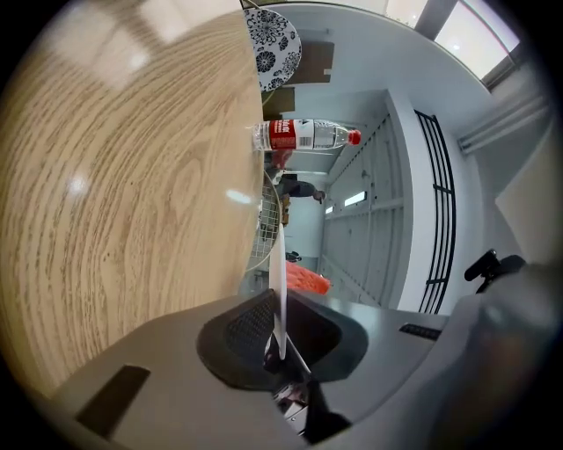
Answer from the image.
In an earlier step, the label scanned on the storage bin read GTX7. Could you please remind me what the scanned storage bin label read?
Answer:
GTX7
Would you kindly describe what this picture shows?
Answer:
A sideways wide-angle view from a gripper shows a wood-grain table with a red-capped bottle, a wire basket and a black-and-white patterned item near its edge, in a bright room with white walls.
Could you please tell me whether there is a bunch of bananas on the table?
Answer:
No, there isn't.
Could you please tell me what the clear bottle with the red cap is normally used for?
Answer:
It is normally used for holding a drink such as water.
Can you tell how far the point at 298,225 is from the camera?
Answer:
It's about 4.5 m away.
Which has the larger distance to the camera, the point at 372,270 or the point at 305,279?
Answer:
the point at 372,270
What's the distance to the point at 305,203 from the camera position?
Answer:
Roughly 4.4 m.
